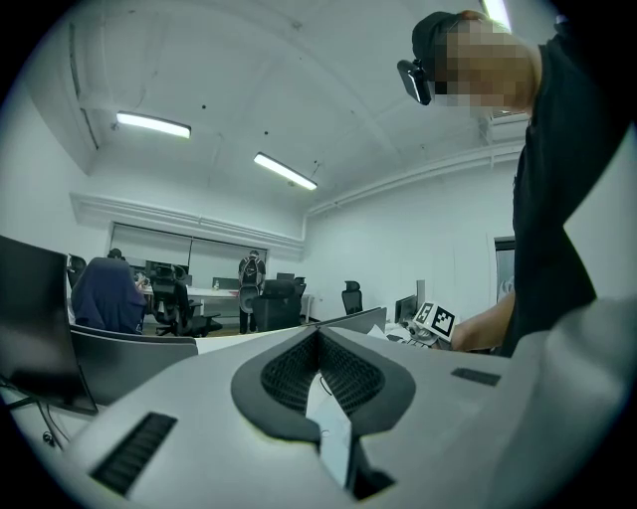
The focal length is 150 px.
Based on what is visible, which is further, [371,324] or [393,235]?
[393,235]

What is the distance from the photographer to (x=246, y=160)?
103.16 inches

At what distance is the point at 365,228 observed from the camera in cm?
300.9

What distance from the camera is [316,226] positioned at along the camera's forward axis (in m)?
4.168

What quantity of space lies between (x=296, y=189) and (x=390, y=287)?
3.122m

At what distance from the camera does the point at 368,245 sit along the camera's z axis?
290.5 centimetres

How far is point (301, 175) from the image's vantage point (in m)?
2.371

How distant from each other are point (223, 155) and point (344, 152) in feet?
7.795

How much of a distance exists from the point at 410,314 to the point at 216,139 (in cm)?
405.6

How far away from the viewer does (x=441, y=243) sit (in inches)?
76.83

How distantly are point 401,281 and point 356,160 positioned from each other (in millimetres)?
2406

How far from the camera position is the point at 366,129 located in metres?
1.934

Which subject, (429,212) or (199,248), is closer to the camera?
(429,212)

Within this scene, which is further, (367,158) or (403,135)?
(367,158)

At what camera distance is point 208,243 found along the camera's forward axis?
2958 millimetres

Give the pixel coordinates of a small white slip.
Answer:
[333, 438]

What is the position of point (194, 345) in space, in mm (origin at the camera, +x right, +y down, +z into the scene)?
(-351, 263, 318)

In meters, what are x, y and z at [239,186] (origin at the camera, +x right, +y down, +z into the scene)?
(-1.893, -1.632, 3.228)
